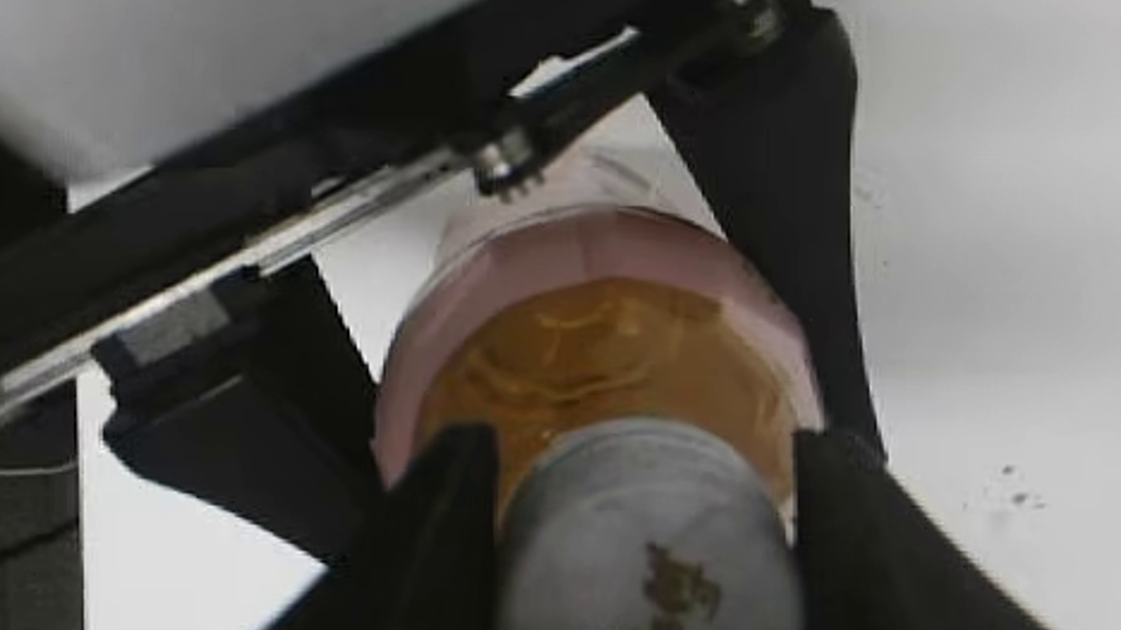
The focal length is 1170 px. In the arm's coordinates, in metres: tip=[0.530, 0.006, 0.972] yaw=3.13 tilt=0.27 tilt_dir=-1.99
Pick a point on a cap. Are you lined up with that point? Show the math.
Cap: pixel (650, 595)
Going straight down, the gripper lands at: (650, 523)
Error right in the picture ≈ -0.002 m
Error up in the picture ≈ 0.000 m
Picture right, in the arm's axes = (cos(yaw), sin(yaw)) = (cos(3.13), sin(3.13)) = (-1.000, 0.012)
Picture up, in the arm's axes = (-sin(yaw), cos(yaw)) = (-0.012, -1.000)
Move = error right · picture right + error up · picture up = -0.002 · (-1.000, 0.012) + 0.000 · (-0.012, -1.000) = (0.002, 0.000) m
Goal = tip + move = (0.530, 0.006) + (0.002, 0.000) = (0.532, 0.006) m
Length of the move = √(0.002² + 0.000²) = 0.002 m
Lined up (within 0.02 m)? 0.002 < 0.02, so yes
